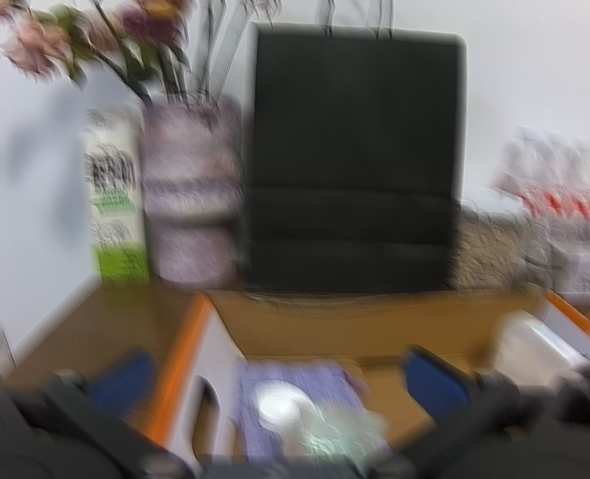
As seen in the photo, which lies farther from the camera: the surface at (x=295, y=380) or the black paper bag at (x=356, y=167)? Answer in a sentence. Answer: That would be the black paper bag at (x=356, y=167).
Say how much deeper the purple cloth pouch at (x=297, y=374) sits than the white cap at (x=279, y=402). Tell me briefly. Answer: Something like 5.0 cm.
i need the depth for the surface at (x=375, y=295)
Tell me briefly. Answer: 49.4 cm from the camera.
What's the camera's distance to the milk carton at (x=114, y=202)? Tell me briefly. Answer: 48.6 cm, roughly.
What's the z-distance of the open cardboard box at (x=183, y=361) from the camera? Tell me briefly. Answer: Approximately 22.8 cm.
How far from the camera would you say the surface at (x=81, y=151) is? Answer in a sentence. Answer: The camera is 56.3 cm from the surface at (x=81, y=151).
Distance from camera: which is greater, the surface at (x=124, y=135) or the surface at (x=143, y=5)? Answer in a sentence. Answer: The surface at (x=124, y=135) is the more distant one.
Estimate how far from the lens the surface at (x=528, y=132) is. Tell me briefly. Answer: Roughly 50.3 cm.
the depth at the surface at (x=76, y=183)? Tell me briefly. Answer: Close to 57.9 cm.
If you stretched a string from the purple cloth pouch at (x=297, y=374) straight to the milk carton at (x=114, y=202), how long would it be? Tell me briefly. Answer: Roughly 33.9 cm.
